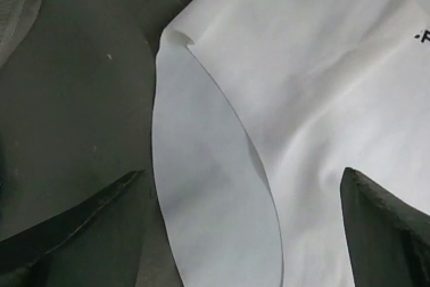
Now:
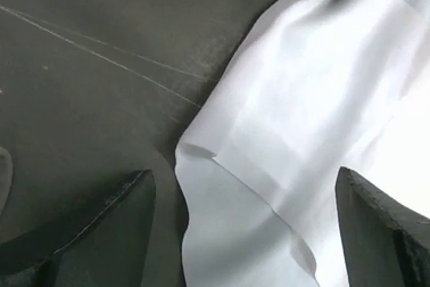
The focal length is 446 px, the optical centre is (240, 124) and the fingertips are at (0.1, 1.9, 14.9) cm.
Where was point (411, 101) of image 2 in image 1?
[380, 54]
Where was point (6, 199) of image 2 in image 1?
[31, 25]
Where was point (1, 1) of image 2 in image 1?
out of view
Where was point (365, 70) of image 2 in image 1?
[338, 9]
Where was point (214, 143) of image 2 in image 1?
[194, 34]
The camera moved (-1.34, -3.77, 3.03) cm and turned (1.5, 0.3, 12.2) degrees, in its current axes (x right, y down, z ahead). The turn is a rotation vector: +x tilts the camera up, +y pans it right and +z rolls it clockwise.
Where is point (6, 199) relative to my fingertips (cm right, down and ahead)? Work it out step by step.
In image 1: (31, 25)
Lens distortion: small
With the camera's turn undone = (31, 25) rotated by (-1.5, -0.3, -12.2) degrees = (14, 83)
Shift in y = 83 - 199 = -116 px
Pixels from centre = 83 - 124 = -41 px
Depth = (focal length * move down - pixels from centre * move ahead) / shift = (446 * (-3.77) - (-41) * 3.03) / (-116) = (-1681.42 - (-124.23)) / (-116) = -1557.19 / (-116) = 13.4 cm
Right of the camera = (x - centre x) * depth / focal length = (6 - 240) * 13.4 / 446 = -7.0 cm
Down from the camera = (y - centre y) * depth / focal length = (199 - 124) * 13.4 / 446 = 2.3 cm
Offset = (right, down, depth) - fingertips = (-7.0, 2.3, 13.4) - (0.1, 1.9, 14.9) = (-7.1, 0.4, -1.5) cm
Is that point where the fingertips would close? no
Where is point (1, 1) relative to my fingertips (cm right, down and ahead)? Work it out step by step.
In image 1: out of view, so can't triangulate
Estimated depth: about 14.0 cm
Right of the camera = (x - centre x) * depth / focal length = (1 - 240) * 14.0 / 446 = -7.5 cm
Down from the camera = (y - centre y) * depth / focal length = (1 - 124) * 14.0 / 446 = -3.9 cm
Offset = (right, down, depth) - fingertips = (-7.5, -3.9, 14.0) - (0.1, 1.9, 14.9) = (-7.6, -5.8, -0.9) cm
Is that point where the fingertips would close? no
